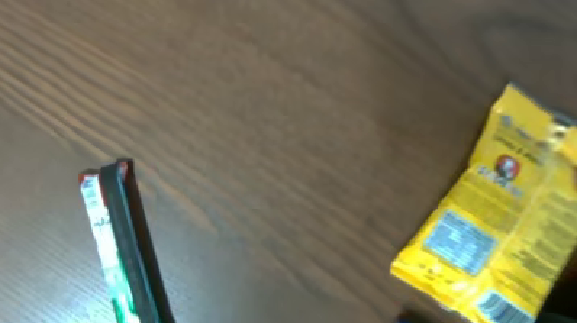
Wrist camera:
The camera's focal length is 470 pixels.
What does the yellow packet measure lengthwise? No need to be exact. 0.16 m
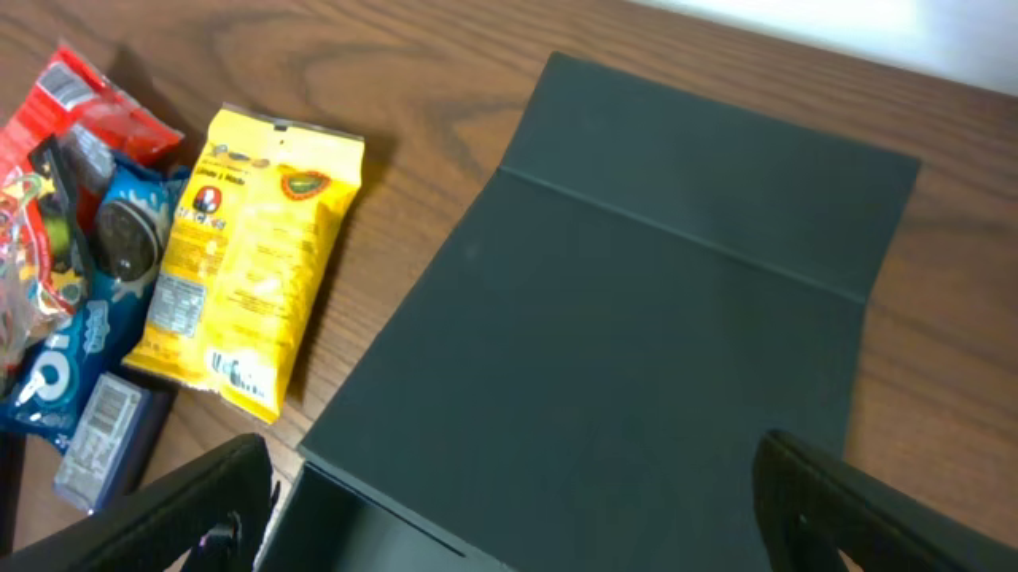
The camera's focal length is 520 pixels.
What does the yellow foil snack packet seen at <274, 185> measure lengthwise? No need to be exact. 0.17 m
